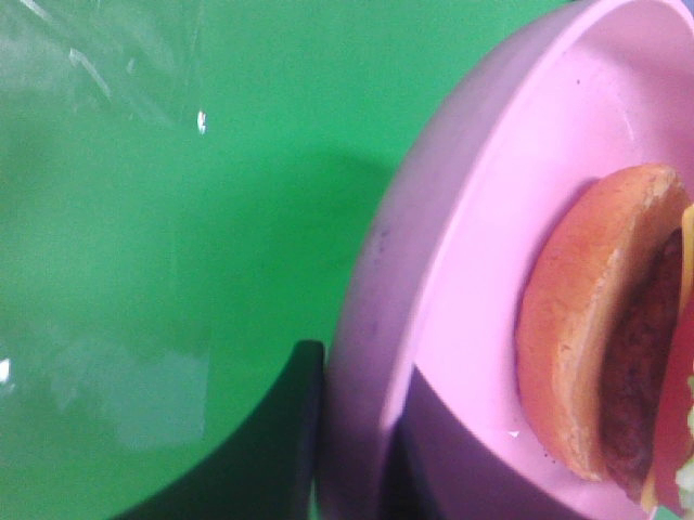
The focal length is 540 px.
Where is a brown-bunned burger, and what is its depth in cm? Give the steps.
Pixel: (605, 325)
Edges: (604, 178), (604, 479)
Size in pixels = 479 - 178 = 301 px
Actual size ≈ 8.2 cm
Depth = focal length × actual size / size in pixels = 540 × 8.2 / 301 = 14.7 cm
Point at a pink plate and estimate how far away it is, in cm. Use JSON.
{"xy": [581, 96], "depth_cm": 14.3}
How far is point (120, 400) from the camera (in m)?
0.230
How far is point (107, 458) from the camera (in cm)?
23.0
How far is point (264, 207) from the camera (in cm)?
26.2
